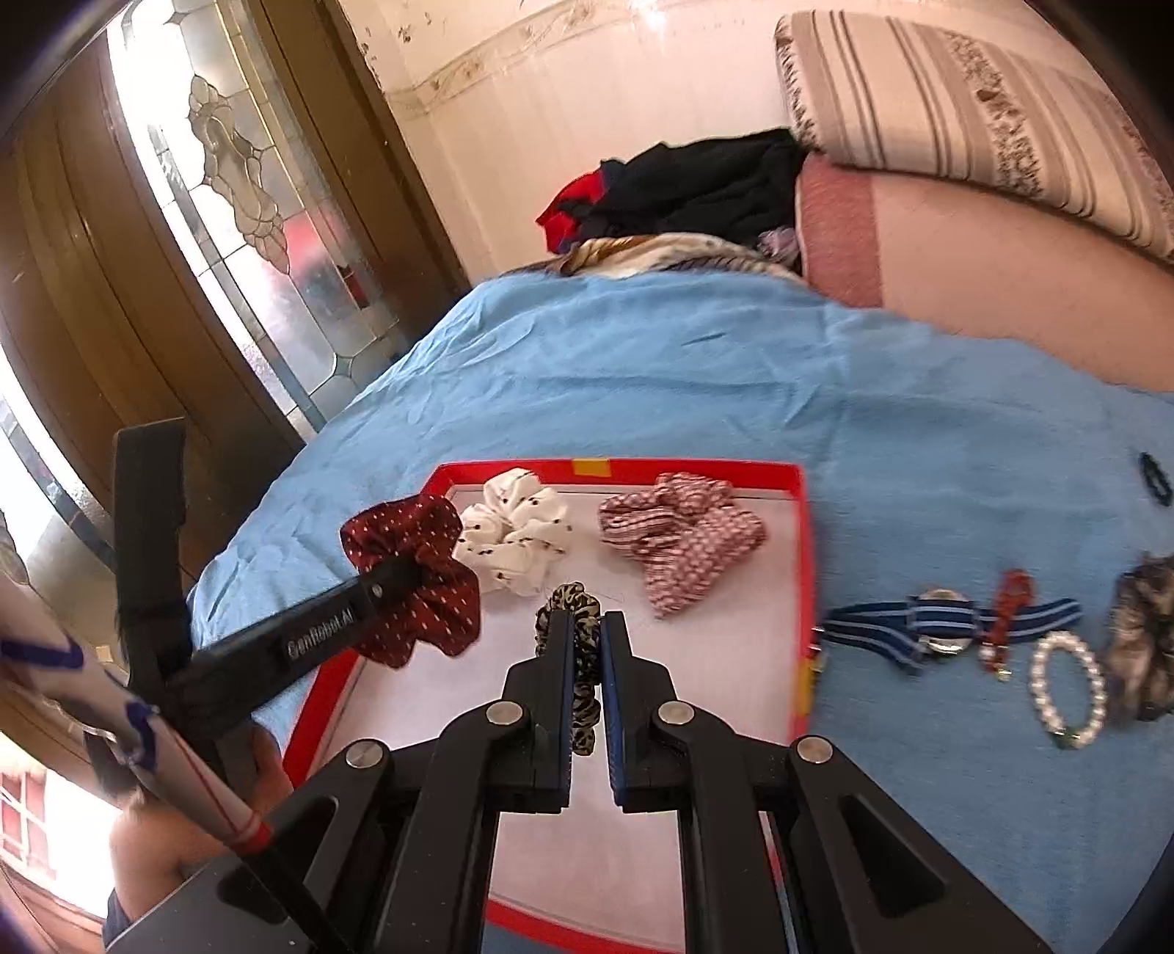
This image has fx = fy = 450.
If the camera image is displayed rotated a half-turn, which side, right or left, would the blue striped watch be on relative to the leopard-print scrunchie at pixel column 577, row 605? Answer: Left.
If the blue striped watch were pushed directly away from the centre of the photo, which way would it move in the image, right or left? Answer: Right.
